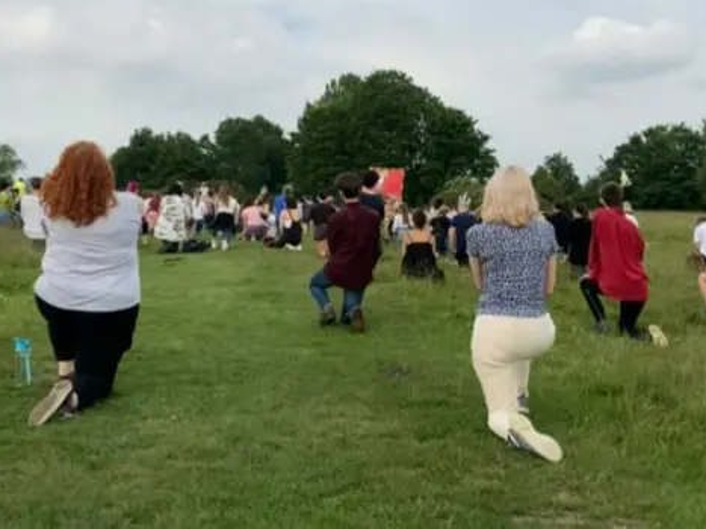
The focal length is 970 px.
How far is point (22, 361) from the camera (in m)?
7.87
